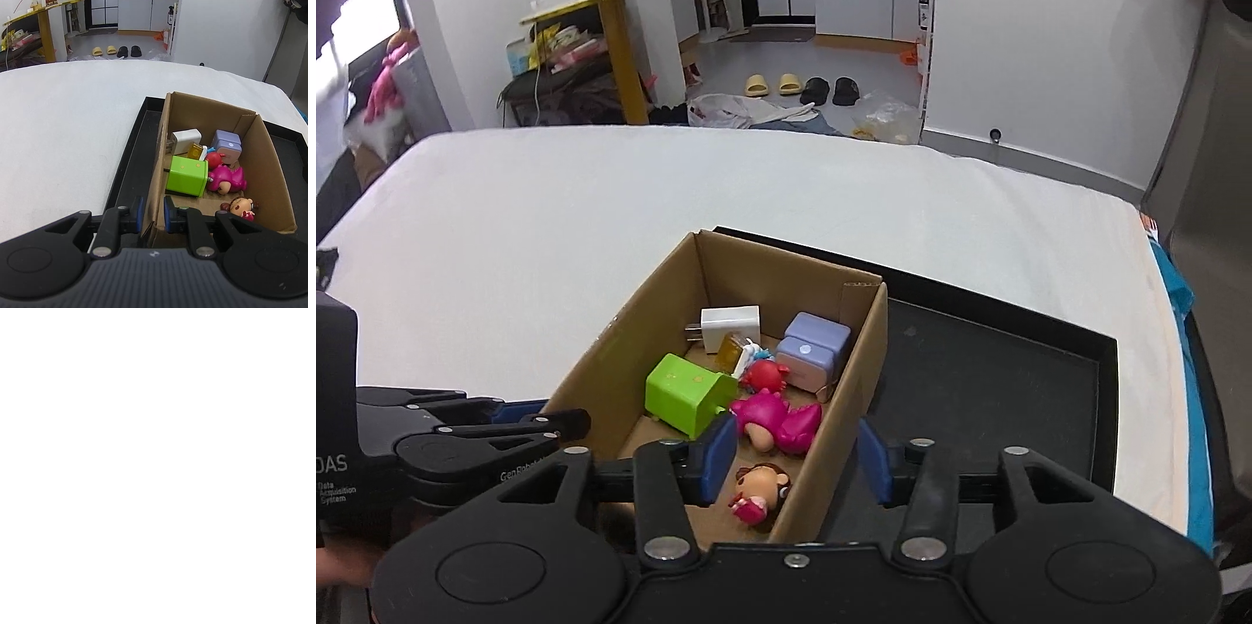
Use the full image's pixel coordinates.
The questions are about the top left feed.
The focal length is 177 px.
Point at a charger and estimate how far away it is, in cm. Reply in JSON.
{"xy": [185, 142], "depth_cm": 23.4}
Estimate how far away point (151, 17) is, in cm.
174.2
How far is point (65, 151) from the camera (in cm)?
26.4
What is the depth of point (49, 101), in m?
0.348
